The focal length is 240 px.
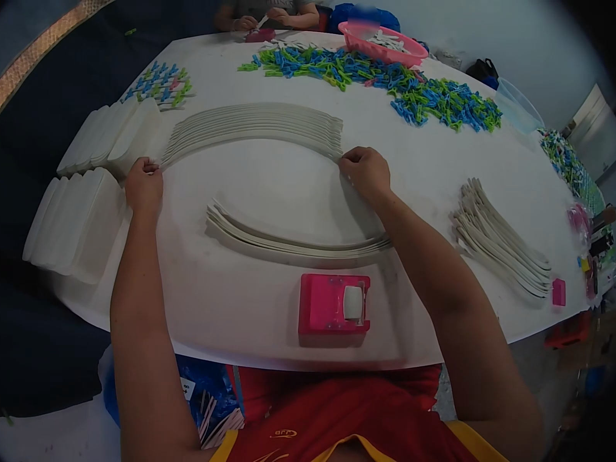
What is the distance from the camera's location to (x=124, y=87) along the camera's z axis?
550 millimetres

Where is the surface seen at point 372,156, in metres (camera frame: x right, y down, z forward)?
(0.122, -0.136, 0.412)

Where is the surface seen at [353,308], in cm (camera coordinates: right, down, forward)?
(7.3, 12.2, 35.3)

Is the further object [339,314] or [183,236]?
[183,236]

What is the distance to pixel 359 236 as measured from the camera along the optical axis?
433 mm

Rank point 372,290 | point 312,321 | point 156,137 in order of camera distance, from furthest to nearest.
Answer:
point 156,137 > point 372,290 > point 312,321

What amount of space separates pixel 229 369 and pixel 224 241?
0.32 meters

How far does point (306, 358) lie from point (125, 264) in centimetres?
33.0

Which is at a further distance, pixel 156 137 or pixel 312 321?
pixel 156 137

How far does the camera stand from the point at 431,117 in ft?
1.99

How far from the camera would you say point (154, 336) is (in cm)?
23.3

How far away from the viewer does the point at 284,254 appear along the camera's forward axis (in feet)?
1.31

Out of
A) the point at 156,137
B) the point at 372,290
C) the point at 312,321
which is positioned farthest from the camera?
the point at 156,137

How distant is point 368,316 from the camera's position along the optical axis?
14.87 inches

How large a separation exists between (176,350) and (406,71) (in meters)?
0.96

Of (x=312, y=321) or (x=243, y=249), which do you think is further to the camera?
(x=243, y=249)

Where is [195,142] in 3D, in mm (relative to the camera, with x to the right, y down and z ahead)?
(-248, -201, 460)

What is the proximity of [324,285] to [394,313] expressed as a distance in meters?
0.14

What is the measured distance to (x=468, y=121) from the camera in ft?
2.04

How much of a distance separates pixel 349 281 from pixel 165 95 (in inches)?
27.75

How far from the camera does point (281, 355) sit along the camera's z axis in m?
0.35

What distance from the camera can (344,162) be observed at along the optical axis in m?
0.47

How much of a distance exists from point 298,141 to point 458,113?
59.4 cm
